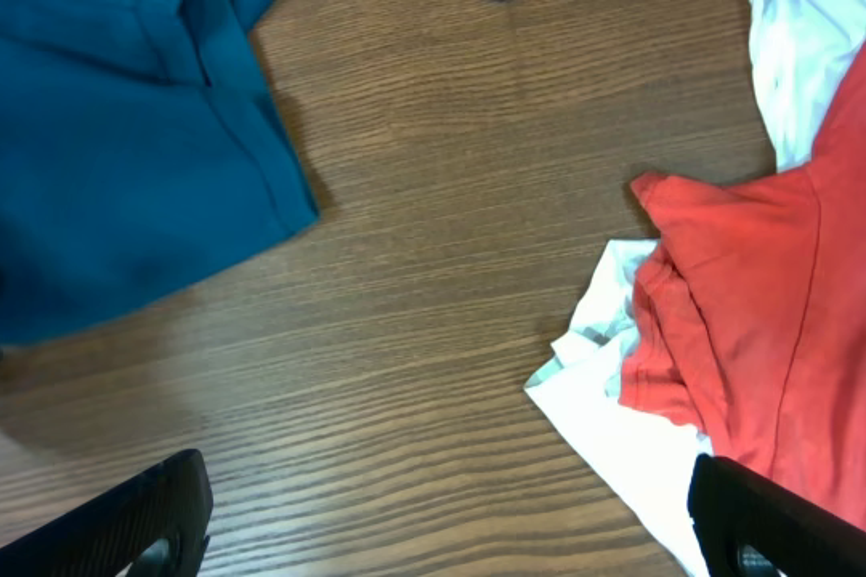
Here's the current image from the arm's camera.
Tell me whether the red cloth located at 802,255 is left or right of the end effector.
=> right
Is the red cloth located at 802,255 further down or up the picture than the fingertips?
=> up
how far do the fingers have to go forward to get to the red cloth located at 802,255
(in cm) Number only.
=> 18.7
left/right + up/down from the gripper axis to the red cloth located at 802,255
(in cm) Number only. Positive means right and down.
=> (18.1, 2.8)
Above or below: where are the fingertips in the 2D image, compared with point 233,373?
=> below
